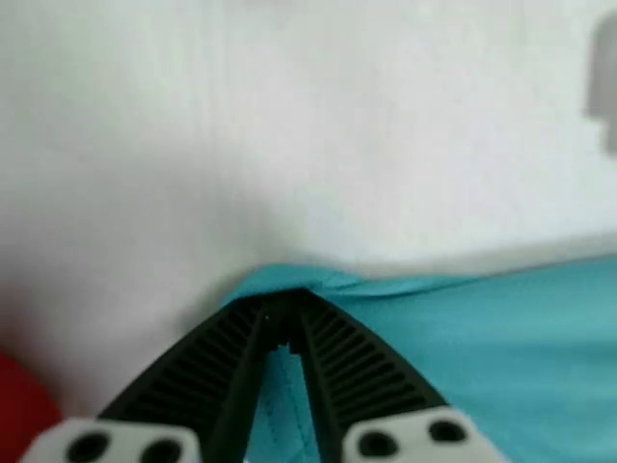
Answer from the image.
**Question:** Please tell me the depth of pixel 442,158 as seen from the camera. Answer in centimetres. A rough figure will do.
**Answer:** Approx. 12 cm.

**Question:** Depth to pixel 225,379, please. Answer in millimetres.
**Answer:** Approx. 91 mm.

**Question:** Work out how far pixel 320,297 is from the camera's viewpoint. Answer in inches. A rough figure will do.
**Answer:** Approx. 5 in.

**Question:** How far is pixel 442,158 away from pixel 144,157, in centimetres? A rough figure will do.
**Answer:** Approx. 8 cm.

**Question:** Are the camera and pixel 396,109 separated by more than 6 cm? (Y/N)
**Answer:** Y.

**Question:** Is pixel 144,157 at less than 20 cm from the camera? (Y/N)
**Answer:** Y.

